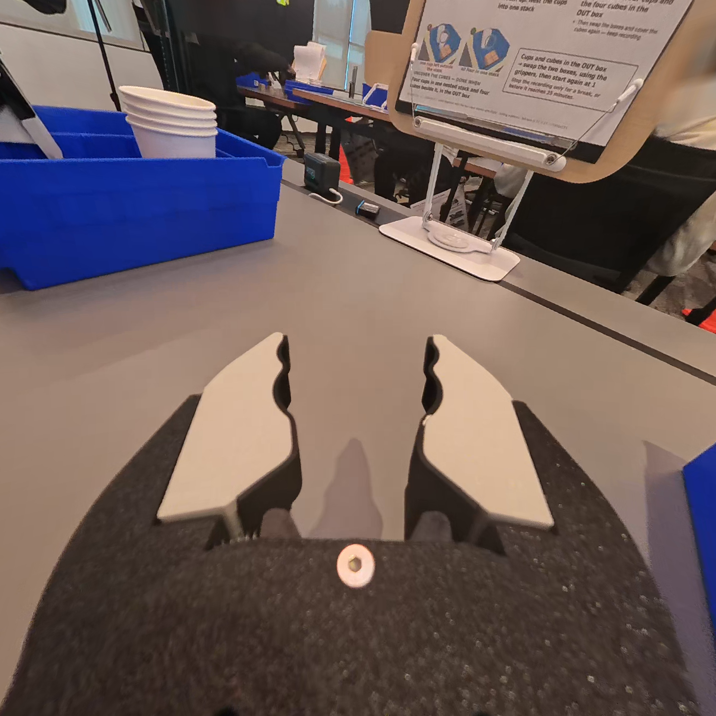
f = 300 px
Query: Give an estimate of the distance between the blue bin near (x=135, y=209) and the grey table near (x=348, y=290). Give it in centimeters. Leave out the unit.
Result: 21.9
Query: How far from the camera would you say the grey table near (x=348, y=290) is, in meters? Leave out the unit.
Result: 0.361
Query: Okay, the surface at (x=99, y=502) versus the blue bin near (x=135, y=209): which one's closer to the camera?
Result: surface at (x=99, y=502)
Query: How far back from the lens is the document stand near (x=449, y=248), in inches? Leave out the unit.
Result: 19.9
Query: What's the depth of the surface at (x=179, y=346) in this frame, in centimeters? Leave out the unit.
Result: 24.7
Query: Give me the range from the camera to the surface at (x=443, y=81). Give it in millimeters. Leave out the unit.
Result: 407
